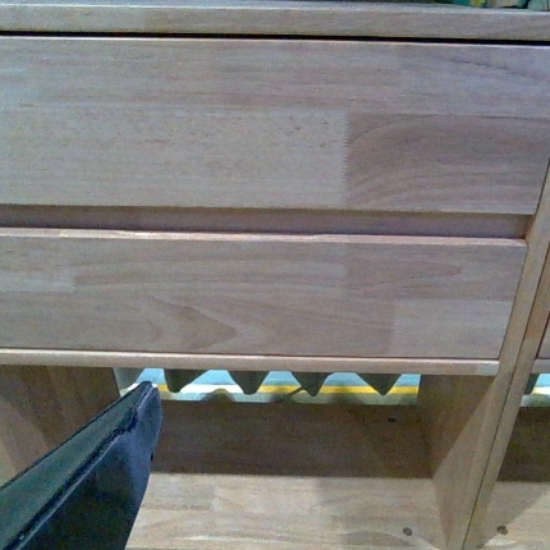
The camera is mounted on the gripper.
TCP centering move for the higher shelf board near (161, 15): Left by 117 millimetres and up by 63 millimetres.
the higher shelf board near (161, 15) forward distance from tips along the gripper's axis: 327 millimetres.
